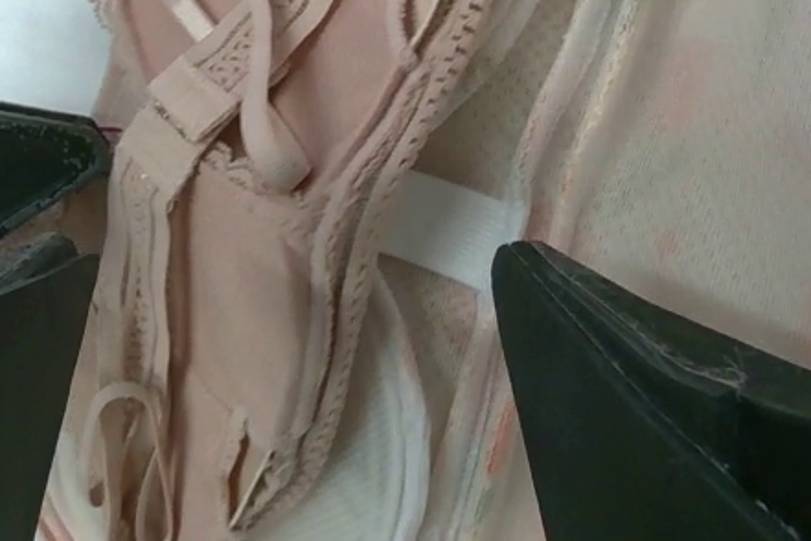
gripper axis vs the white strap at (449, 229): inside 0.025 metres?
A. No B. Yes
A.
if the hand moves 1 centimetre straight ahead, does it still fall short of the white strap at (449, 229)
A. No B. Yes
B.
